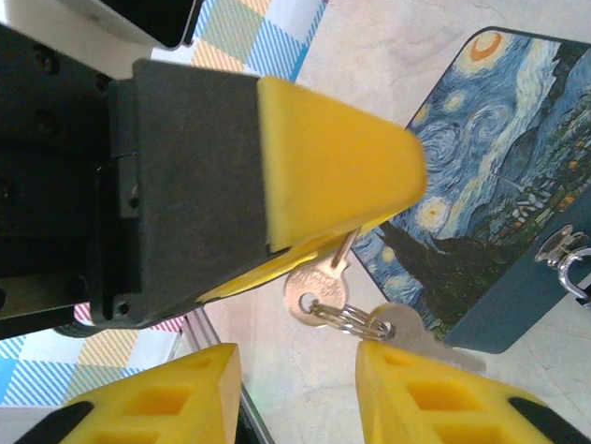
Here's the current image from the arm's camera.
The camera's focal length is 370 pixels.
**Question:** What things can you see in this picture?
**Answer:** There are black and yellow gripper parts, keys on a ring, a box with a swirling night-sky painting on it, and some checkered patterned material.

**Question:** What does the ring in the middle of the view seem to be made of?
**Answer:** Shiny silver-coloured metal.

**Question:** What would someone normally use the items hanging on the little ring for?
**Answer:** They are keys, normally used to open and close locks.

**Question:** Pick the farther one: the key @ <314, 294> or the point @ <571, 259>.
**Answer:** The point @ <571, 259>

